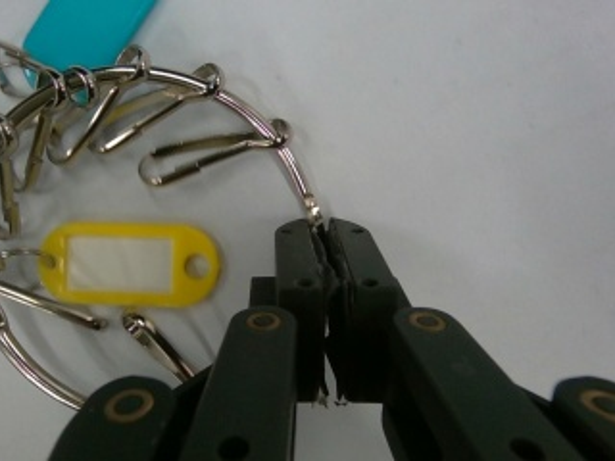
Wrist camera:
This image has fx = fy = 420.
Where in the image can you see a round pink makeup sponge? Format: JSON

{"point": null}

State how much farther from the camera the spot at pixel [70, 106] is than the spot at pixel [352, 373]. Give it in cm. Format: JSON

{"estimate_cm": 2.3}

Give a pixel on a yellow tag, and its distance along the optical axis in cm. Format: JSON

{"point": [129, 264], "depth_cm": 10.9}

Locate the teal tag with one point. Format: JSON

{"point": [83, 29]}

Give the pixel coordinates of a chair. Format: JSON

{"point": null}

